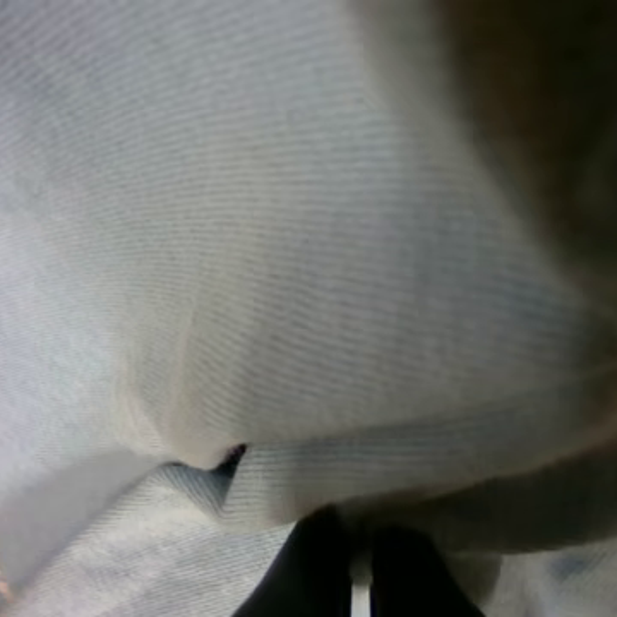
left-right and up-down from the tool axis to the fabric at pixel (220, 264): left by 22mm; up by 40mm
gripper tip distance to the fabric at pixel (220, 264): 47mm
